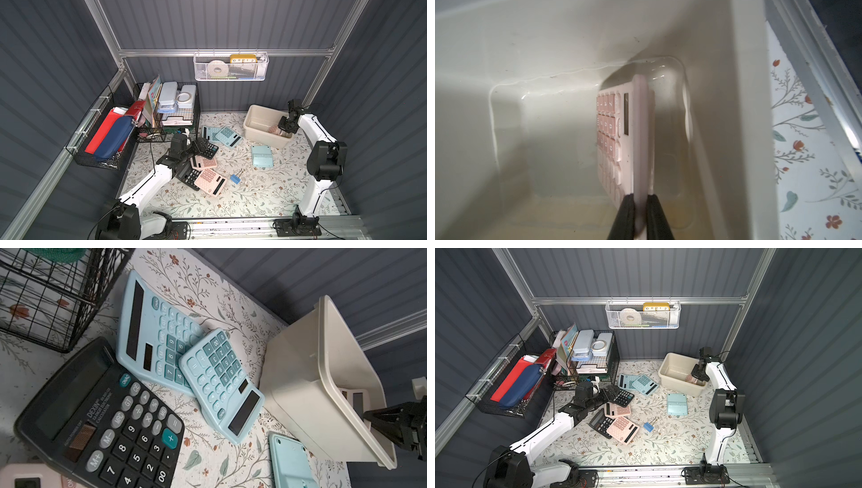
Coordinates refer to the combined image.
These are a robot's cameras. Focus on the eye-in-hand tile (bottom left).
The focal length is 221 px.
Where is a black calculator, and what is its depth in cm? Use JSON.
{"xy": [107, 425], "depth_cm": 20.6}
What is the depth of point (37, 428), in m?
0.154
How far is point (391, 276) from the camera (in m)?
0.514
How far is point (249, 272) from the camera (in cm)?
51.1
